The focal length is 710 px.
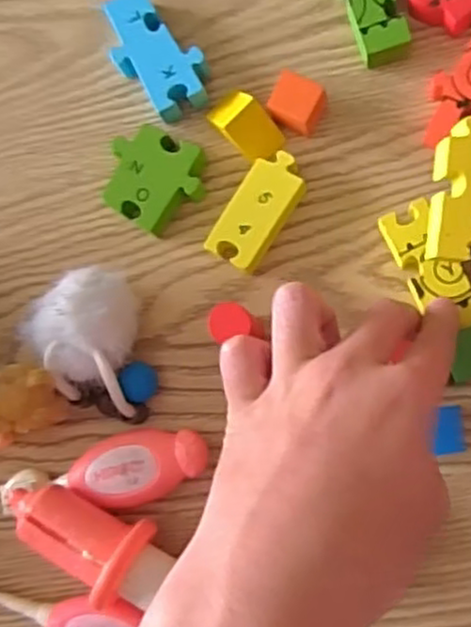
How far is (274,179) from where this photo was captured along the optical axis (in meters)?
0.335

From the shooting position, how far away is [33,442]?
14.02 inches

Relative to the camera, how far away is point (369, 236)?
1.109ft

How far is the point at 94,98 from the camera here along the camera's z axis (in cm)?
37.6

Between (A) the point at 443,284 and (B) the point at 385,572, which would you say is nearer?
(B) the point at 385,572

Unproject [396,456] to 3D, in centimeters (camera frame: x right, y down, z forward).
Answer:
(5.2, 4.6, 22.4)

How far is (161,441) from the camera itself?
1.082 feet

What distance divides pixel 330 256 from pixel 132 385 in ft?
0.365

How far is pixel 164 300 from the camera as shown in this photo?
0.355 meters

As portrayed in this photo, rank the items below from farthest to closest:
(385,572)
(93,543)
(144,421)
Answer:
(144,421)
(93,543)
(385,572)

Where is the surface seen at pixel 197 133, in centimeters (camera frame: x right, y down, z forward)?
(-1.8, -8.9, 36.1)

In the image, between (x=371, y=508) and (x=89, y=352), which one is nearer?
(x=371, y=508)

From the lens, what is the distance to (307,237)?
34.5cm

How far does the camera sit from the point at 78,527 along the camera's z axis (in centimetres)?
31.7

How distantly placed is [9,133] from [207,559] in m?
0.256

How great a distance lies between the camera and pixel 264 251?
34.1 centimetres

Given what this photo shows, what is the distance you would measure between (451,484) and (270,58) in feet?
0.742

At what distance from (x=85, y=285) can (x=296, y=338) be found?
0.355 ft

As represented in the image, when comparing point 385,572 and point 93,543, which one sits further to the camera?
point 93,543

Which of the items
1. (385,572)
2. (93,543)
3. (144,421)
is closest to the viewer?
(385,572)

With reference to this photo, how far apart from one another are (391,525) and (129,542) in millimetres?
134

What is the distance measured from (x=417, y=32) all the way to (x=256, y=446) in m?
0.228

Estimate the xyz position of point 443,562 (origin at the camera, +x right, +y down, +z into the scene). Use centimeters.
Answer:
(9.5, 11.4, 31.2)
